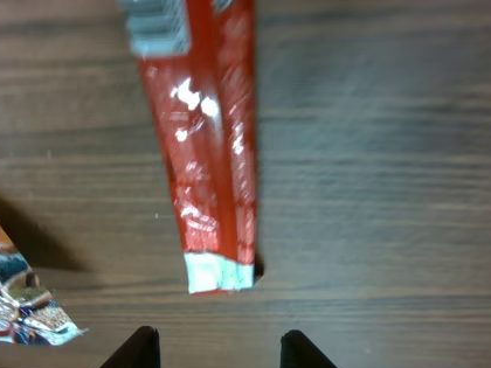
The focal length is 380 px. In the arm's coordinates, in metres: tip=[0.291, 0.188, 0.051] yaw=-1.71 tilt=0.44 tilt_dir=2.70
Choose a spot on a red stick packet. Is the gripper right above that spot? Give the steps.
Red stick packet: pixel (192, 34)
Where the gripper would land: (246, 193)
Gap right in the picture ≈ -0.015 m
Gap up in the picture ≈ 0.052 m
Picture right, in the arm's axes = (cos(yaw), sin(yaw)) = (cos(-1.71), sin(-1.71)) = (-0.139, -0.990)
Picture up, in the arm's axes = (-sin(yaw), cos(yaw)) = (0.990, -0.139)
Move = gap right × picture right + gap up × picture up = -0.015 × (-0.139, -0.990) + 0.052 × (0.990, -0.139) = (0.054, 0.008) m
Target = tip + move = (0.291, 0.188) + (0.054, 0.008) = (0.345, 0.196) m
Length of the move = √(0.054² + 0.008²) = 0.055 m
Lined up (within 0.02 m)? 0.055 ≥ 0.02, so no
